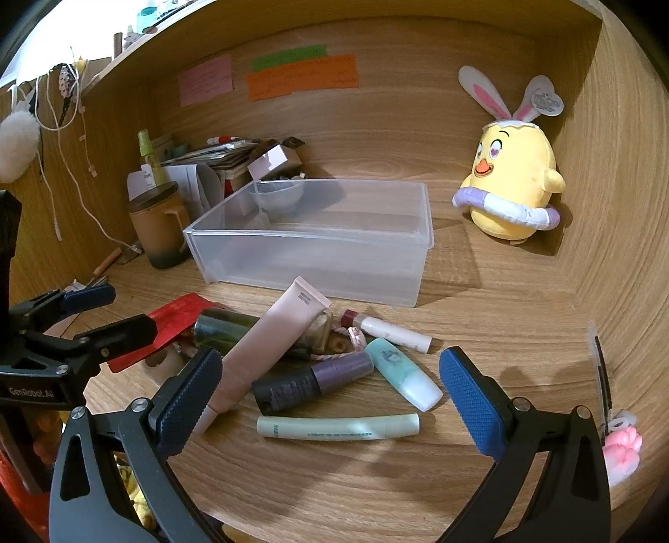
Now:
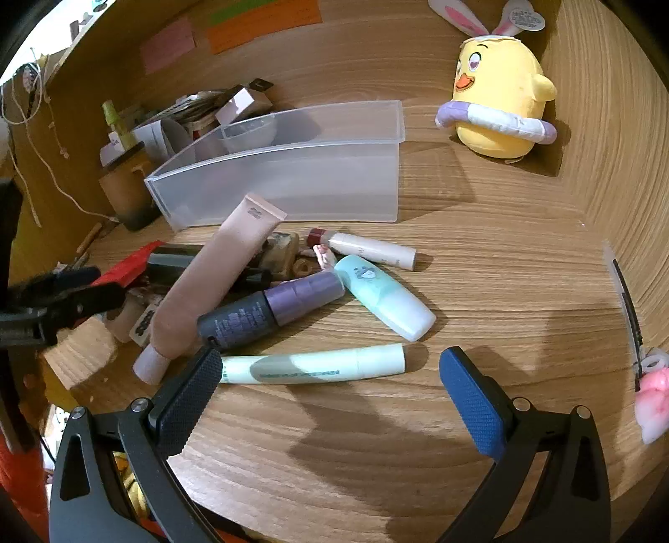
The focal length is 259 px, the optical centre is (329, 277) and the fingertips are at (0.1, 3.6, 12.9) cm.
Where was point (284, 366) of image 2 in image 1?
[328, 428]
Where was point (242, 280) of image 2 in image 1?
[288, 352]
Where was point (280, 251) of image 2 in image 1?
[318, 328]
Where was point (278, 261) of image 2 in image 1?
[317, 337]
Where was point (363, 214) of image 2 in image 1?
[387, 297]
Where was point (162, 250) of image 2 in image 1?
[210, 313]
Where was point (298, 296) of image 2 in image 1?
[338, 372]
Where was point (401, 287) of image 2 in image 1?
[418, 369]
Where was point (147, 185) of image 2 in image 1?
[185, 236]
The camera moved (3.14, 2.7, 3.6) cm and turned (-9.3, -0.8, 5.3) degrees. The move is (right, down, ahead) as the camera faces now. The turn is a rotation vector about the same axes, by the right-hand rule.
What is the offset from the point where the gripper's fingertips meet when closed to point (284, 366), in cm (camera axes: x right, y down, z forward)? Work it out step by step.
Same point in image 1: (328, 428)
Lens distortion: significant, but it mostly cancels in the depth
Corrected for the turn = (328, 428) rotated by (9.3, 0.8, -5.3) degrees = (343, 376)
Disparity in x = 343 - 284 = 59 px
Pixels from centre = 343 - 329 = 14 px
Depth = (focal length * move right - pixels from centre * move ahead) / disparity = (259 * 3.14 - 14 * 3.6) / 59 = (813.26 - 50.4) / 59 = 762.86 / 59 = 12.9 cm
Right of the camera: about -2.4 cm
Down from the camera: about 4.7 cm
From the fingertips = (right, down, depth) - fingertips = (-2.4, 4.7, 12.9) - (0.1, 3.6, 12.9) = (-2.5, 1.1, 0.0) cm
Between the fingers? maybe
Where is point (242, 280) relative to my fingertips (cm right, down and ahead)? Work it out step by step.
Same point in image 1: (288, 352)
Lens distortion: small
Corrected for the turn = (288, 352) rotated by (9.3, 0.8, -5.3) degrees = (298, 311)
Disparity in x = 298 - 242 = 56 px
Pixels from centre = 298 - 329 = -31 px
Depth = (focal length * move right - pixels from centre * move ahead) / disparity = (259 * 3.14 - (-31) * 3.6) / 56 = (813.26 - (-111.6)) / 56 = 924.86 / 56 = 16.5 cm
Right of the camera: about -5.8 cm
Down from the camera: about 0.2 cm
From the fingertips = (right, down, depth) - fingertips = (-5.8, 0.2, 16.5) - (0.1, 3.6, 12.9) = (-5.9, -3.4, 3.6) cm
Between the fingers? no
